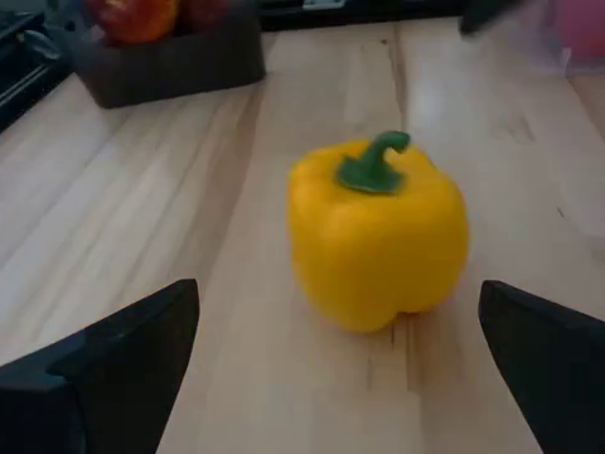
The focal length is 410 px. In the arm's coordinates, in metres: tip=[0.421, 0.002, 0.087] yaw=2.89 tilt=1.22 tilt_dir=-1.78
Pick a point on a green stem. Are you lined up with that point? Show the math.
Green stem: pixel (366, 174)
Going straight down, the gripper lands at: (358, 436)
Error right in the picture ≈ 0.011 m
Error up in the picture ≈ 0.064 m
Picture right, in the arm's axes = (cos(yaw), sin(yaw)) = (cos(2.89), sin(2.89)) = (-0.969, 0.249)
Picture up, in the arm's axes = (-sin(yaw), cos(yaw)) = (-0.249, -0.969)
Move = error right × picture right + error up × picture up = 0.011 × (-0.969, 0.249) + 0.064 × (-0.249, -0.969) = (-0.027, -0.059) m
Goal = tip + move = (0.421, 0.002) + (-0.027, -0.059) = (0.394, -0.057) m
Distance to move = √((-0.027)² + (-0.059)²) = 0.065 m
Lined up (within 0.02 m)? 0.065 ≥ 0.02, so no
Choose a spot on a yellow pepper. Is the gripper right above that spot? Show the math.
Yellow pepper: pixel (377, 208)
Going straight down, the gripper lands at: (358, 436)
Error right in the picture ≈ 0.013 m
Error up in the picture ≈ 0.047 m
Picture right, in the arm's axes = (cos(yaw), sin(yaw)) = (cos(2.89), sin(2.89)) = (-0.969, 0.249)
Picture up, in the arm's axes = (-sin(yaw), cos(yaw)) = (-0.249, -0.969)
Move = error right × picture right + error up × picture up = 0.013 × (-0.969, 0.249) + 0.047 × (-0.249, -0.969) = (-0.024, -0.042) m
Goal = tip + move = (0.421, 0.002) + (-0.024, -0.042) = (0.397, -0.040) m
Distance to move = √((-0.024)² + (-0.042)²) = 0.048 m
Lined up (within 0.02 m)? 0.048 ≥ 0.02, so no
